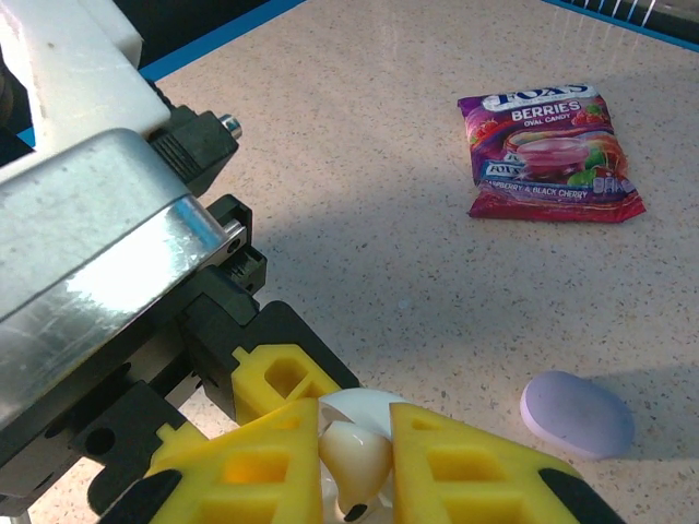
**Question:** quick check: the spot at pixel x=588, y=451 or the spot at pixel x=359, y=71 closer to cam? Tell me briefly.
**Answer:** That's the spot at pixel x=588, y=451.

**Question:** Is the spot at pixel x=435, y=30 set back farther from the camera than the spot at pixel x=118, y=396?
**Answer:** Yes

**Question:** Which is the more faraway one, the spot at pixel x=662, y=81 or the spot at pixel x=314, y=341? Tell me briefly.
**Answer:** The spot at pixel x=662, y=81 is farther.

